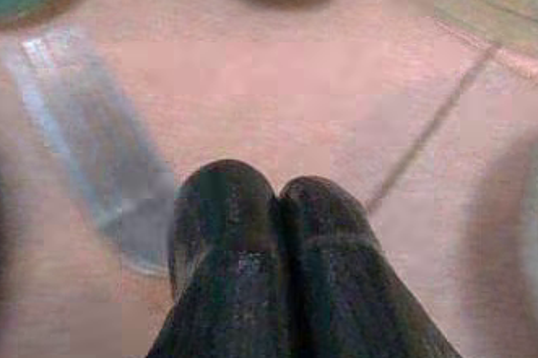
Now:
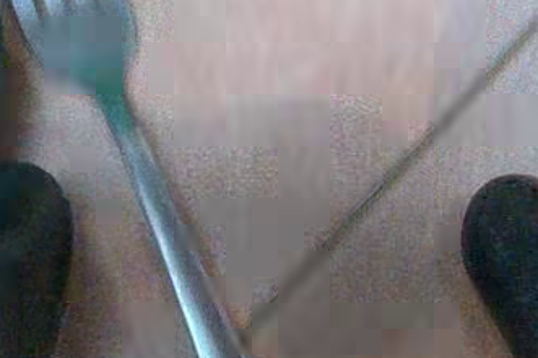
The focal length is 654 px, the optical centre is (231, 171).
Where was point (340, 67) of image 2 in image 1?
hidden
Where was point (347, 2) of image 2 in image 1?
[255, 152]
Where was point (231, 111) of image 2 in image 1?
hidden
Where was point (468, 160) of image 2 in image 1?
hidden
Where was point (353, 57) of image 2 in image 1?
hidden
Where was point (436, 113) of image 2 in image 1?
hidden
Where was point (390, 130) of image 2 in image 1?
hidden
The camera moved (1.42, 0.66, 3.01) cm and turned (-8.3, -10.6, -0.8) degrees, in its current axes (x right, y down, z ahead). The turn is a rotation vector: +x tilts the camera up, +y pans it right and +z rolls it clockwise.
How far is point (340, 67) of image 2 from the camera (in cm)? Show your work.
In image 1: hidden, so can't triangulate
Estimated depth ≈ 13.5 cm
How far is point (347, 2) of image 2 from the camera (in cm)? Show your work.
In image 1: (255, 152)
Lens distortion: small
With the camera's turn undone = (255, 152) rotated by (8.3, 10.6, 0.8) degrees = (381, 55)
Shift in y = 55 − 2 = 53 px
Pixels from centre = 55 − 171 = -116 px
Depth = (focal length × move down − pixels from centre × move ahead) / shift = (654 × 0.66 − (-116) × 3.01) / 53 = (431.64 − (-349.16)) / 53 = 780.8 / 53 = 14.7 cm
